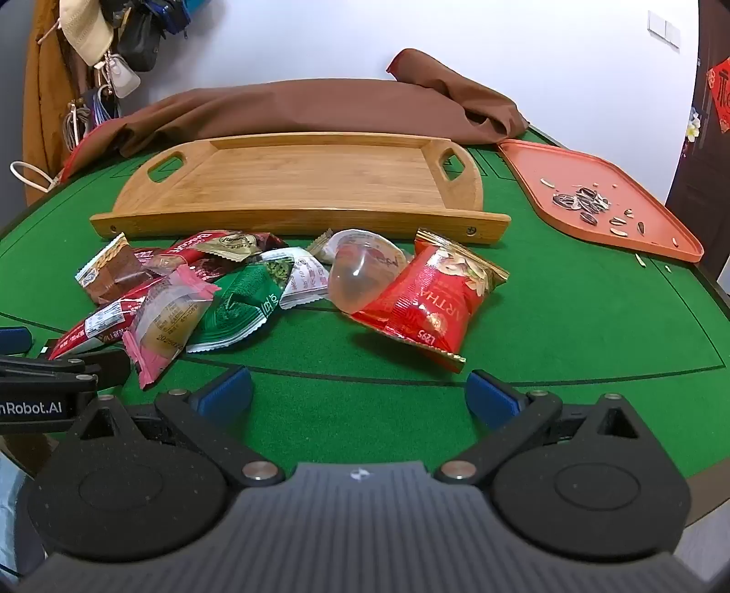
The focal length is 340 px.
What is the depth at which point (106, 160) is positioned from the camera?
1.688ft

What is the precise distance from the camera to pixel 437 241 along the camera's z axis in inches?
8.21

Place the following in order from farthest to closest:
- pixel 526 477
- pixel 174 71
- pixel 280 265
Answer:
pixel 174 71 → pixel 280 265 → pixel 526 477

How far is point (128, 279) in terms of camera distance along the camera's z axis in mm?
190

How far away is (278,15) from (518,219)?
39.18 inches

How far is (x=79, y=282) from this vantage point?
199 mm

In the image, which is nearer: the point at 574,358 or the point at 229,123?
the point at 574,358

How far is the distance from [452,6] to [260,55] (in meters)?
0.616

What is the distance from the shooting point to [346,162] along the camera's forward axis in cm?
38.0

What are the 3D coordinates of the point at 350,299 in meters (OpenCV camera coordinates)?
(-0.006, 0.005, 0.186)

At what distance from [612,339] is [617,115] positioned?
1157mm

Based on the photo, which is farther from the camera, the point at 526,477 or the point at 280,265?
the point at 280,265

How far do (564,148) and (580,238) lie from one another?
17.76 inches

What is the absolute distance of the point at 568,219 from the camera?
1.009 feet

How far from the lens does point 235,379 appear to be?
114mm

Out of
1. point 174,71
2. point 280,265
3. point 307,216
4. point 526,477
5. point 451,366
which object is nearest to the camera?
point 526,477

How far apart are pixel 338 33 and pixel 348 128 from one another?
1.984ft

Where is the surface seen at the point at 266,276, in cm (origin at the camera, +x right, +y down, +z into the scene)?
(-5.2, -0.7, 18.1)

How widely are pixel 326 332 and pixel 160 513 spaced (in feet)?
0.484

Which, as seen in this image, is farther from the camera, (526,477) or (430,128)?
(430,128)

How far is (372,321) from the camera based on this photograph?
166mm

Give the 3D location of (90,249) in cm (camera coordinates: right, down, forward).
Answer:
(-26.7, -4.0, 25.7)

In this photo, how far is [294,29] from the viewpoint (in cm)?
80.5
